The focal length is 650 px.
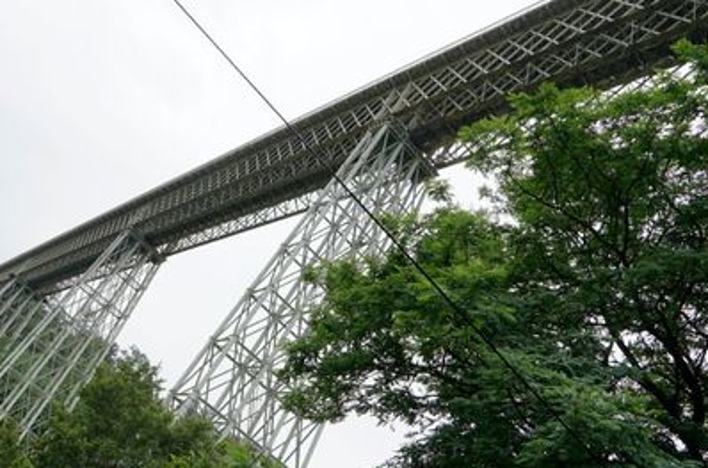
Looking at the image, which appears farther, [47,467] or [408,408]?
[47,467]

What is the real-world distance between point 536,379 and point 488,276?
1.11 m

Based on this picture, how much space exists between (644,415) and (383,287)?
8.37ft

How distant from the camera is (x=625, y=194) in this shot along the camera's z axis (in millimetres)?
6862

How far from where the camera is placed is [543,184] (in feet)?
24.3

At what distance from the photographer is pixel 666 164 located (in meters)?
6.79

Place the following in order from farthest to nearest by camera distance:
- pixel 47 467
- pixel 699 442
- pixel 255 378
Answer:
pixel 255 378, pixel 47 467, pixel 699 442

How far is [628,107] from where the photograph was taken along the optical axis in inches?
268

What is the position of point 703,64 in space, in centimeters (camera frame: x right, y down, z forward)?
(322, -155, 620)

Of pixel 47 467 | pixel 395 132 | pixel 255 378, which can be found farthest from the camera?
pixel 395 132

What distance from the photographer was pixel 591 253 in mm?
7312

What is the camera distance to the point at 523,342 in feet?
19.4

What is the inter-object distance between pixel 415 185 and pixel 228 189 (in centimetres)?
875

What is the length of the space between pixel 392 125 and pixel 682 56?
10.3 m

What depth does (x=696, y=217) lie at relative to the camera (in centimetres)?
641

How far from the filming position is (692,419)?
22.2 ft

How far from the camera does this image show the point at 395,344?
21.1 feet

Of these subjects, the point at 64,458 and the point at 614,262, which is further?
the point at 64,458

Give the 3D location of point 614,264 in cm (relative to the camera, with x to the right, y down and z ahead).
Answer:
(282, 34, 714)

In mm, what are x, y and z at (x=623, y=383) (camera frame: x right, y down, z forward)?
(3095, 1726, 7523)

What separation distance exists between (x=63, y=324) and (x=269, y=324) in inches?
565

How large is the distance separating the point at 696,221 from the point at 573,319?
4.89ft
